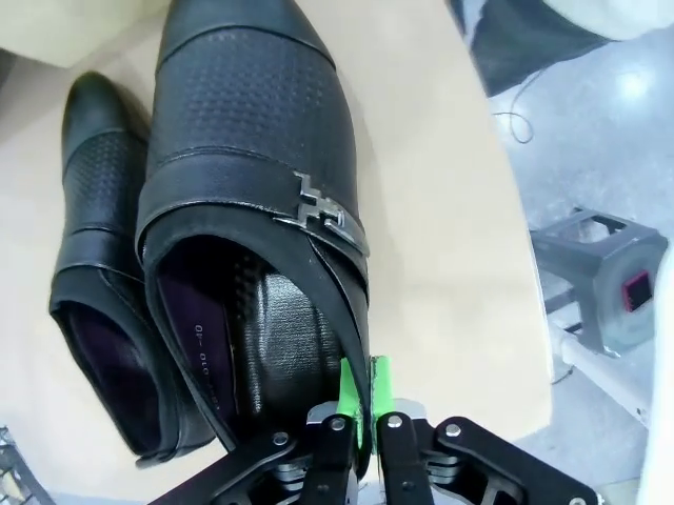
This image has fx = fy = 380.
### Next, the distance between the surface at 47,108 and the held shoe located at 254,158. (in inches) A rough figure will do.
That's roughly 12 in.

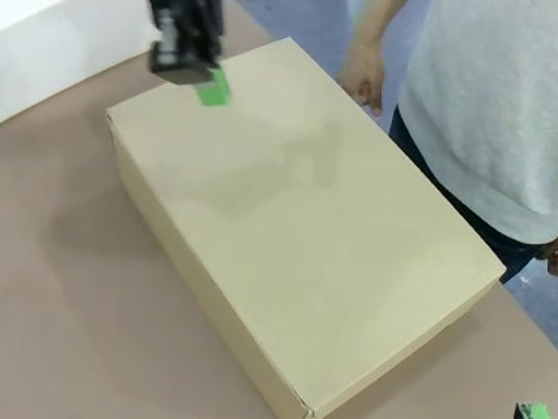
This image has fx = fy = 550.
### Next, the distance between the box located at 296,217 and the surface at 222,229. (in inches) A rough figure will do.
That's roughly 2 in.

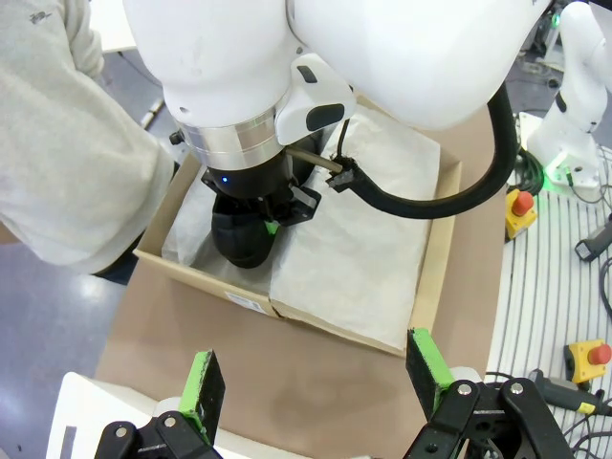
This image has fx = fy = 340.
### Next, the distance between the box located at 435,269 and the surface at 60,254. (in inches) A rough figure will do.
That's roughly 27 in.

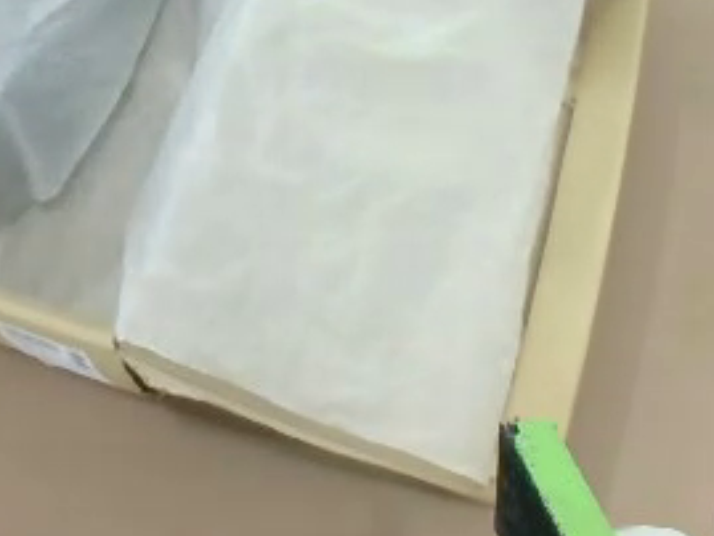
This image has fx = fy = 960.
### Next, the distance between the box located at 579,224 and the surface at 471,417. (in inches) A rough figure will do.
That's roughly 5 in.

